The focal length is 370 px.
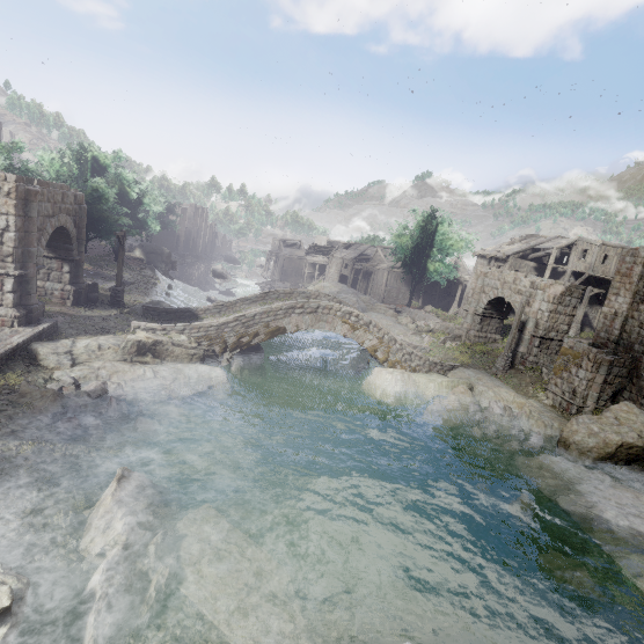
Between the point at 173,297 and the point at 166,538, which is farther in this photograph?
the point at 173,297

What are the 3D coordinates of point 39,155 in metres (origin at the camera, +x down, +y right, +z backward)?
(-18.17, -30.80, -40.53)

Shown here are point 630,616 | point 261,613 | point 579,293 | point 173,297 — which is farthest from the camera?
point 173,297

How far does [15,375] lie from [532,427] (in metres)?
22.0

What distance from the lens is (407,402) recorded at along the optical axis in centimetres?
2143

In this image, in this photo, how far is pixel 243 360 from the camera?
2105 centimetres

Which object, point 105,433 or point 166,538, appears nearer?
point 166,538

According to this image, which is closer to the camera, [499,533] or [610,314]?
[499,533]

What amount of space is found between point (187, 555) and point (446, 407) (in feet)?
48.9

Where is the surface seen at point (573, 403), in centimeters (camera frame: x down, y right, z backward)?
(431, 1329, -1949)

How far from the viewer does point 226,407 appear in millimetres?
16956

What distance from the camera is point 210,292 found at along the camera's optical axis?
49.7 meters

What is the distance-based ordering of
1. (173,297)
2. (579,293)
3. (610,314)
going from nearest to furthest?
(610,314) < (579,293) < (173,297)

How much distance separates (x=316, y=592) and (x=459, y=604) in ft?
12.1

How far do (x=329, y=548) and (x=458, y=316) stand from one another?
36.5 m

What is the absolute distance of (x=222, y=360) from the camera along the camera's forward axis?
20944 mm

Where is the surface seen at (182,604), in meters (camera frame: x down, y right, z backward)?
(6.09, -3.01, -8.11)

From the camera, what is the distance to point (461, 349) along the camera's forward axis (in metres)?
28.7

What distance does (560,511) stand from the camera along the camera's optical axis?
43.7ft

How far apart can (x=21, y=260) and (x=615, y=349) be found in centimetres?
2939

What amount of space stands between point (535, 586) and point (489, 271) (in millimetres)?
23461

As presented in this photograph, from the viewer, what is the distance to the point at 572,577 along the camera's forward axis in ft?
34.1

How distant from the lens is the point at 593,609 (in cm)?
977
